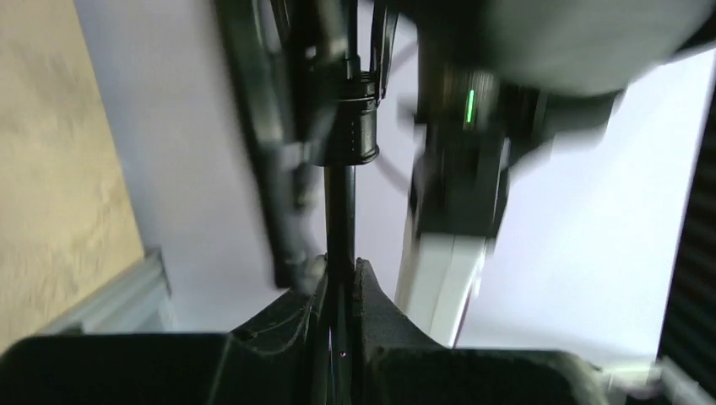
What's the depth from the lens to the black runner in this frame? Somewhere near 12.9 cm.
